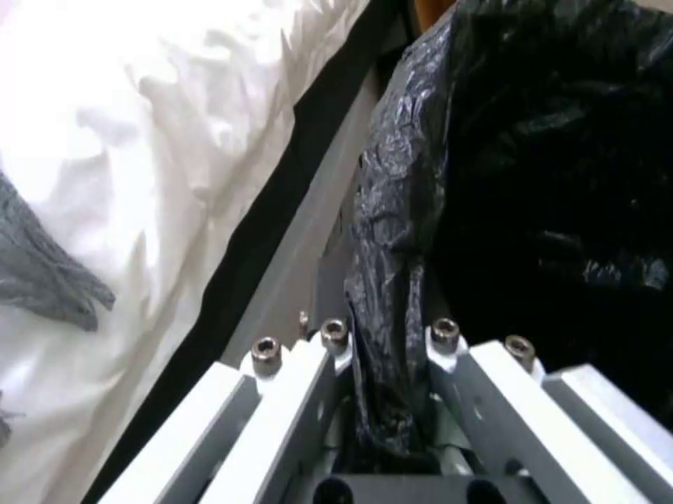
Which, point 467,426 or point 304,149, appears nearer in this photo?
point 467,426

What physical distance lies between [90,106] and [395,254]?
35.4 cm

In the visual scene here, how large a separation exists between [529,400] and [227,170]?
438 mm

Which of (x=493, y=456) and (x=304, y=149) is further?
(x=304, y=149)

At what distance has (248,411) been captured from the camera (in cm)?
8.5

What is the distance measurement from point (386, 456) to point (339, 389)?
18mm

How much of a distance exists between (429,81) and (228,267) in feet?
1.370

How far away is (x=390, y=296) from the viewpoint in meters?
0.098

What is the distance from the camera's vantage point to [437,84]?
0.113 m

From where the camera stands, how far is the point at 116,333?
32.7cm

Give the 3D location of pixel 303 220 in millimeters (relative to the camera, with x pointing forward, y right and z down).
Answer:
(638, -59, -43)

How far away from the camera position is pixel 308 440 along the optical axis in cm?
7.9

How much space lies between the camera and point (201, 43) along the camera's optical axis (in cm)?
42.4

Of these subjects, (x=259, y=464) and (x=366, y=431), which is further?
(x=366, y=431)

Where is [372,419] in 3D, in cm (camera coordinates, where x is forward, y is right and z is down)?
(9.4, 1.0, 3.5)

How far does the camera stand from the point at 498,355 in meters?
0.082

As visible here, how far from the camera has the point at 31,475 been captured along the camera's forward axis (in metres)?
0.270

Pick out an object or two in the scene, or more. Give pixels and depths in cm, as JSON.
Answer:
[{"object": "black bag", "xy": [547, 176], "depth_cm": 17.8}]
